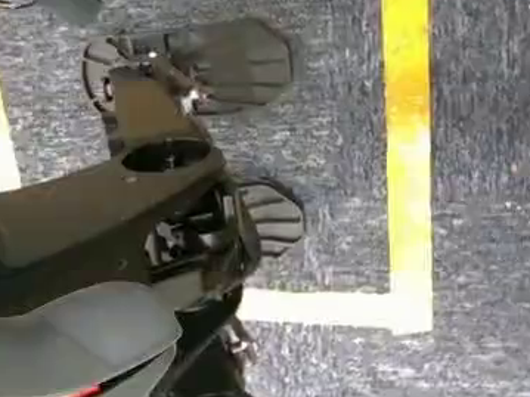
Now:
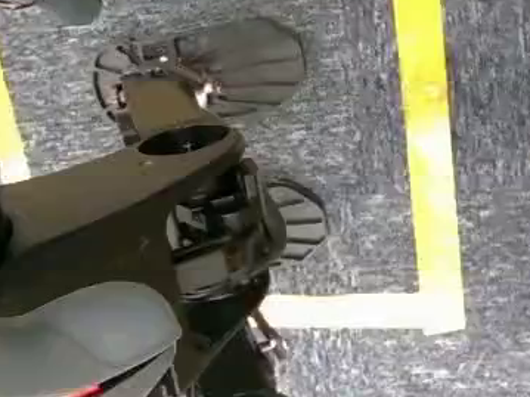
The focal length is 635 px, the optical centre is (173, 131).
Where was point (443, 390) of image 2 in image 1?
[407, 387]
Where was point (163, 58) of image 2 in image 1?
[152, 54]
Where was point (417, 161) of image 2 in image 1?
[395, 168]
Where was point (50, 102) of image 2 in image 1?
[38, 89]
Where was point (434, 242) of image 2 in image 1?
[407, 247]
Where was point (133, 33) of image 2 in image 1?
[124, 25]
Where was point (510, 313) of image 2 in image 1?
[475, 318]
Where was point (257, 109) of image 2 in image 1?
[243, 109]
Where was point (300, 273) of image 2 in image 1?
[276, 270]
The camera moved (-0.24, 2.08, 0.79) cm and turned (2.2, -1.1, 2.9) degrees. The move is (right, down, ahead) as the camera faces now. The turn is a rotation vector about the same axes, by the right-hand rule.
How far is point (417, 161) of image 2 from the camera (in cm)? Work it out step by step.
Match in image 1: (395, 168)
Lens distortion: small
Corrected for the turn = (395, 168) rotated by (-2.2, 1.1, -2.9) degrees = (412, 181)
Shift in y = 181 − 161 = 20 px
Pixels from centre = 181 − 131 = 50 px
Depth = (focal length × move down − pixels from centre × move ahead) / shift = (635 × 2.08 − 50 × 0.79) / 20 = (1320.8 − 39.5) / 20 = 1281.3 / 20 = 64.1 cm
